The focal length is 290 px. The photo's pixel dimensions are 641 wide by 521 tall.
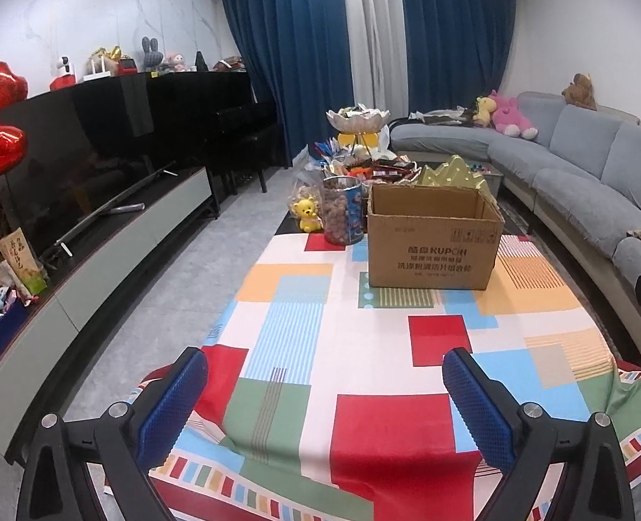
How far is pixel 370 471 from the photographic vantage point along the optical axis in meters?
0.271

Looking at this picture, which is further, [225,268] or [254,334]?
[225,268]

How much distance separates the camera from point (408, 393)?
34.2 cm

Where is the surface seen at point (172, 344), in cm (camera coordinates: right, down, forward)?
(-58.9, 33.0, 100.4)

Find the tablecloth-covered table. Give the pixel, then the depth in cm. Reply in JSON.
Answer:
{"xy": [376, 324], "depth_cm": 45.7}

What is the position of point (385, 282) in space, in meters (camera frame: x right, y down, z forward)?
(0.120, 0.040, 0.521)

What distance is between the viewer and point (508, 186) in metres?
1.600

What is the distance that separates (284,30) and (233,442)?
311.4cm

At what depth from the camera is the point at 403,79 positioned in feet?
7.767

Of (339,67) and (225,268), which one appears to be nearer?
(225,268)

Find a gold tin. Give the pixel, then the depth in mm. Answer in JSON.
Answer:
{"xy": [455, 177], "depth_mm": 595}

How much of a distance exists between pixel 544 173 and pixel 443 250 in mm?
1230

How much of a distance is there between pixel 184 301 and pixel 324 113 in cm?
223.4

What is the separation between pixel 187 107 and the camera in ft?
5.478

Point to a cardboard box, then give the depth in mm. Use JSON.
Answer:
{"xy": [434, 242], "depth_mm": 452}

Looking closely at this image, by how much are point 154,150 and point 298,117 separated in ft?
4.997

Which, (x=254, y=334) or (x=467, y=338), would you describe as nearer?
(x=467, y=338)

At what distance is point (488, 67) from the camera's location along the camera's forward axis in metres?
2.062

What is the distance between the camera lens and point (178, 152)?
1.781m

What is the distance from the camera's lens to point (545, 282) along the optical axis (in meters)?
0.480
